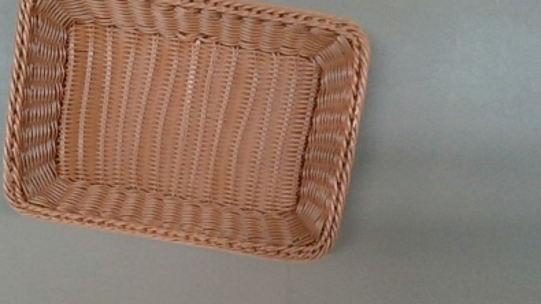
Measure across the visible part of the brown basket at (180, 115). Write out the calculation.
Actual size ≈ 34.5 cm
Edges: (12, 87), (353, 145)
Apparent size = √((353 − 12)² + (145 − 87)²) = 346 px
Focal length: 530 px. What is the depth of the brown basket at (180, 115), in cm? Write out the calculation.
Distance from the camera = focal length × actual size ÷ apparent size = 530 × 34.5 ÷ 346 = 52.8 cm
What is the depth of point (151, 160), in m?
0.595
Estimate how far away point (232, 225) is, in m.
0.577
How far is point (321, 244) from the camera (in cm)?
54.2
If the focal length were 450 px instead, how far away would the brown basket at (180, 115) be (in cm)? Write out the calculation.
Distance from the camera = focal length × actual size ÷ apparent size = 450 × 34.5 ÷ 346 = 44.9 cm
